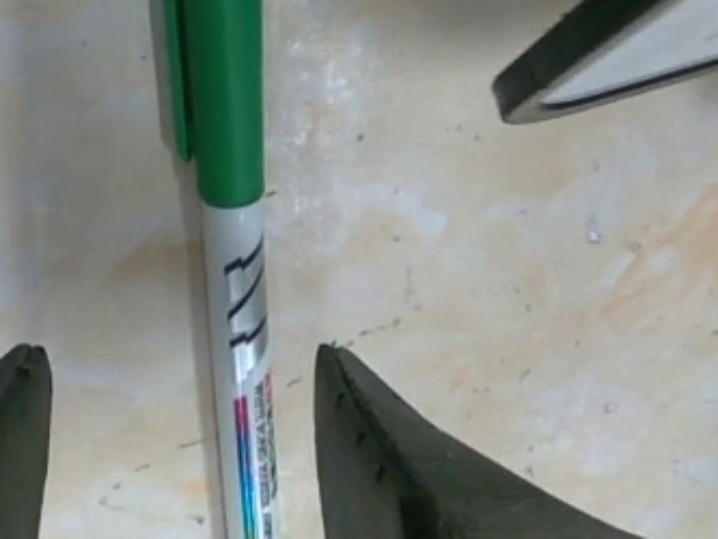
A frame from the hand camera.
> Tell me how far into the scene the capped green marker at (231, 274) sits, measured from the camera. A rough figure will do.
It's about 16cm away.
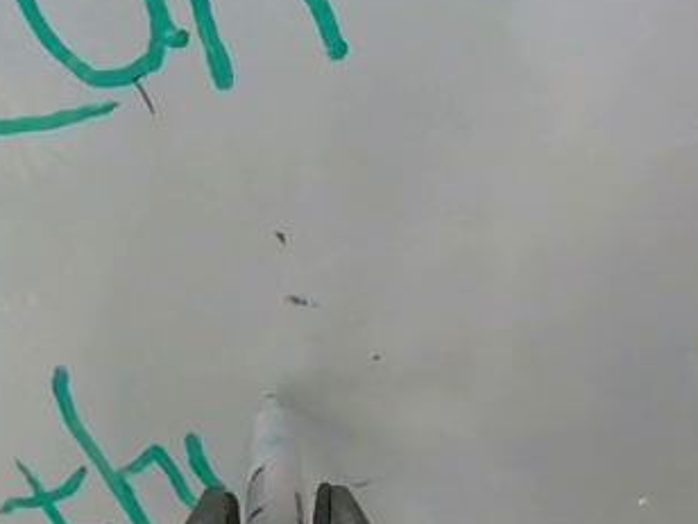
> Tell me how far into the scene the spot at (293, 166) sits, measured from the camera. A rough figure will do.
It's about 18cm away.
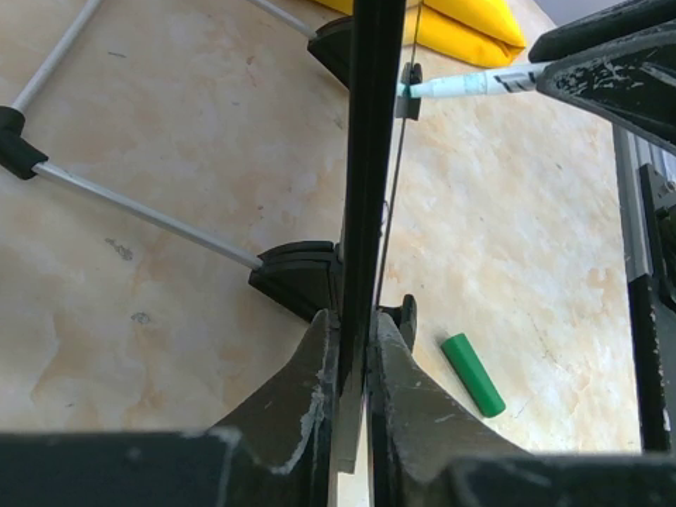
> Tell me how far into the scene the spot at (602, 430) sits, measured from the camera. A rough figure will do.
It's about 35cm away.
